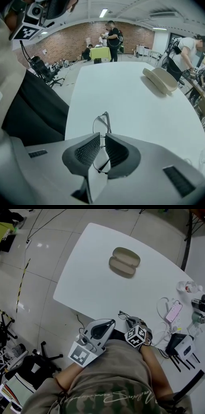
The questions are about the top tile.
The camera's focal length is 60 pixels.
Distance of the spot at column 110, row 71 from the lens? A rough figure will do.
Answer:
34 centimeters
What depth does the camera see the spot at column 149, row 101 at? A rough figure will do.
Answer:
19 centimeters
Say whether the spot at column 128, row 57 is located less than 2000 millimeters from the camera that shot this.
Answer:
No
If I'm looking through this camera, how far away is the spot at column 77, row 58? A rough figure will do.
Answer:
363 centimeters
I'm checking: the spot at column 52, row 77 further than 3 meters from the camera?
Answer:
No
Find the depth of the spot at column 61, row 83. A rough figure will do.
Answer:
196 centimeters
